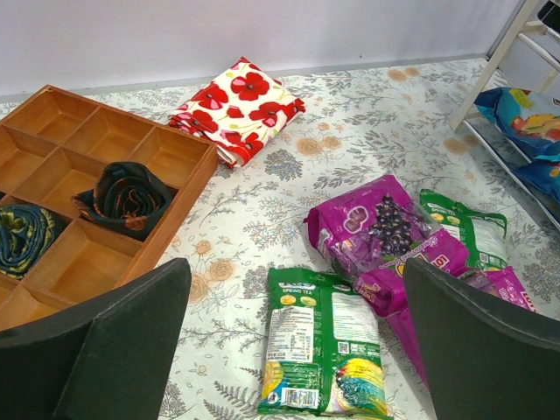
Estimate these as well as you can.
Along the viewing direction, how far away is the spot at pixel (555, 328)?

0.07 metres.

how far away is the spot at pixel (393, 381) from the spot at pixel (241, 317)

0.18 metres.

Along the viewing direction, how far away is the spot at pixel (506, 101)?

0.58 metres.

